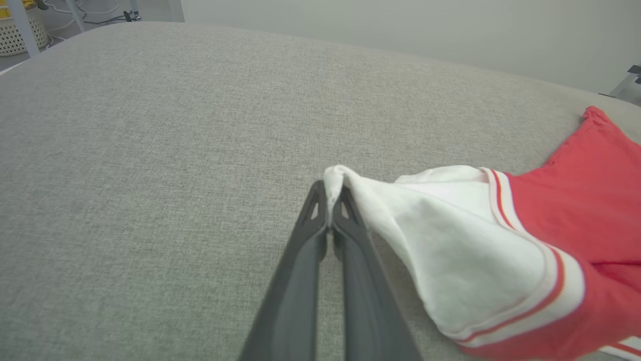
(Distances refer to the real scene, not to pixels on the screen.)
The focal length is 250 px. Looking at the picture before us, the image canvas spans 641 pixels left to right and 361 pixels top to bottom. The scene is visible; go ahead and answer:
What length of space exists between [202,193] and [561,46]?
0.854 m

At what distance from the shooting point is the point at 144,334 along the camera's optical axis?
11.0 cm

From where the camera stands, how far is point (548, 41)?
0.567m

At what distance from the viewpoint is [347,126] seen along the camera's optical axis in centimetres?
21.5

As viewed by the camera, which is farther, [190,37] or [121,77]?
[190,37]

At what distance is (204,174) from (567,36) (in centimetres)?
84.1

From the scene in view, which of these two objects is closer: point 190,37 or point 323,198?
point 323,198

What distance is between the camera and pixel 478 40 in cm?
57.8

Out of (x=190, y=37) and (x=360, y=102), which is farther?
(x=190, y=37)

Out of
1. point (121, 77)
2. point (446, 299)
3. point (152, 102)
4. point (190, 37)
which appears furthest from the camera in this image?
point (190, 37)

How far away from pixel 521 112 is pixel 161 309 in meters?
0.384

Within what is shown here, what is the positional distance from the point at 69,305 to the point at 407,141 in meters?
0.242

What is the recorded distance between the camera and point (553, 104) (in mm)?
325

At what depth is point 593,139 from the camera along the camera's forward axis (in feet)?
0.846

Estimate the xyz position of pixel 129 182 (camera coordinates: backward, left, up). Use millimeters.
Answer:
(-154, 123, -7)

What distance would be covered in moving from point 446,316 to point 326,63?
276 millimetres

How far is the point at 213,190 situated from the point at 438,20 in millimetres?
634

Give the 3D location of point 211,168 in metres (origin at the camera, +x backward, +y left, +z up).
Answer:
(-0.168, 0.076, 0.002)

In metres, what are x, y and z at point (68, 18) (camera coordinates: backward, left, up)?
(-1.104, 1.229, 0.743)

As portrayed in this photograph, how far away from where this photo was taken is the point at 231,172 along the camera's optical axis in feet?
0.554

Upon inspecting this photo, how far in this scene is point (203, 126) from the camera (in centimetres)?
19.4

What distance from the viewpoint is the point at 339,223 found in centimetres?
7.8

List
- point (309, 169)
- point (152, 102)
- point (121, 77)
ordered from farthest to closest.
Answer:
point (121, 77), point (152, 102), point (309, 169)
